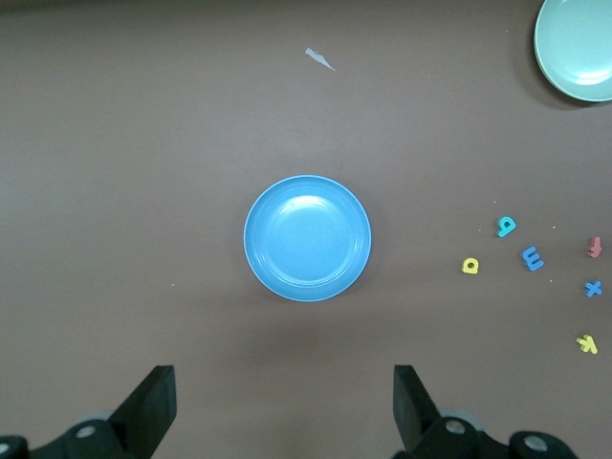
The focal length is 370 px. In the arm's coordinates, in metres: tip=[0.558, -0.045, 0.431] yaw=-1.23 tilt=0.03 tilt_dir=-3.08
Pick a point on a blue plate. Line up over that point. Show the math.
Blue plate: at (307, 229)
Spot straight below the gripper: (304, 241)
Offset right in the picture ≈ 0.005 m
Offset up in the picture ≈ 0.020 m
Picture right, in the arm's axes = (cos(yaw), sin(yaw)) = (cos(-1.23), sin(-1.23)) = (0.334, -0.942)
Picture up, in the arm's axes = (-sin(yaw), cos(yaw)) = (0.942, 0.334)
Move = offset right * picture right + offset up * picture up = 0.005 * (0.334, -0.942) + 0.020 * (0.942, 0.334) = (0.021, 0.002) m
New position = tip + move = (0.558, -0.045) + (0.021, 0.002) = (0.579, -0.043) m
Distance to move = sqrt(0.021^2 + 0.002^2) = 0.021 m
Lined up before the move (within 0.02 m)? 0.021 >= 0.02, so no
